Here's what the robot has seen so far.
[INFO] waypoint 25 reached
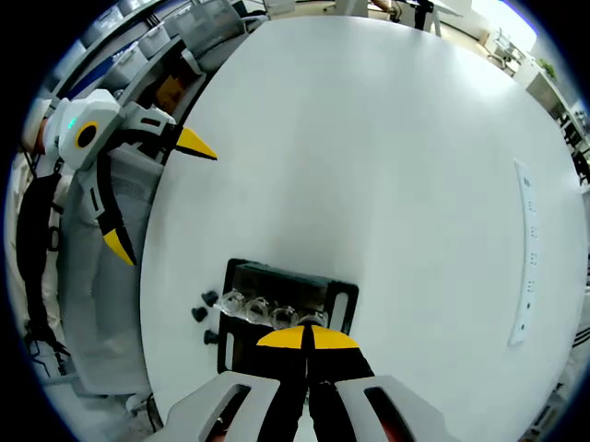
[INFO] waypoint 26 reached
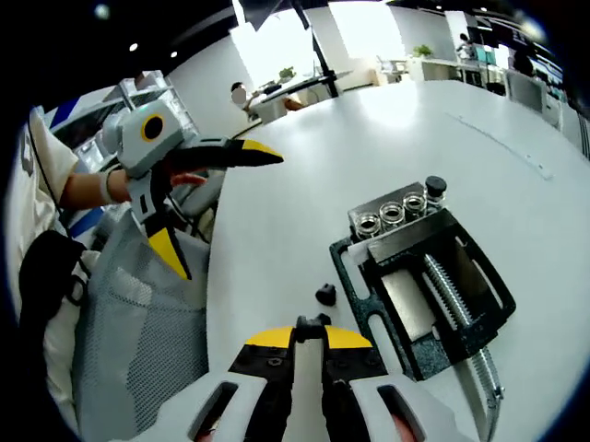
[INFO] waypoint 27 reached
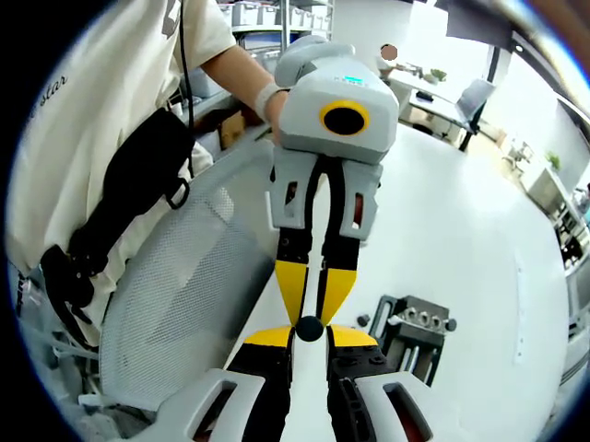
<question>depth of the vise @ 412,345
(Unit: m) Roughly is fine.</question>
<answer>approx. 0.21 m</answer>
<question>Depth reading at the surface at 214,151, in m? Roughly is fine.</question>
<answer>approx. 1.41 m</answer>
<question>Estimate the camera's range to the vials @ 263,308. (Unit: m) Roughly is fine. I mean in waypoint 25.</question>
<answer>approx. 0.14 m</answer>
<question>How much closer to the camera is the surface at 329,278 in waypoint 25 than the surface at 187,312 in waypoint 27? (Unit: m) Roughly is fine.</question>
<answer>0.03 m</answer>
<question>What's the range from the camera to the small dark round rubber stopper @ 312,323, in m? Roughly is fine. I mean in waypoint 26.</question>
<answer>approx. 0.12 m</answer>
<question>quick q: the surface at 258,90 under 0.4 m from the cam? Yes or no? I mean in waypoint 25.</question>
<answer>yes</answer>
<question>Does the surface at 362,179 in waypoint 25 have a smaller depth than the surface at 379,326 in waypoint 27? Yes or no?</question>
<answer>yes</answer>
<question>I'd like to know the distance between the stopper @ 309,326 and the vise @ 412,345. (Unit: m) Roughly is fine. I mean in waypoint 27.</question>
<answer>approx. 0.20 m</answer>
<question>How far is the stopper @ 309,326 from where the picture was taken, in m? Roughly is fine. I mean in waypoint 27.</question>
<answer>approx. 0.12 m</answer>
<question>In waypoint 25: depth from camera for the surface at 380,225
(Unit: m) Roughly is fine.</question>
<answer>approx. 0.19 m</answer>
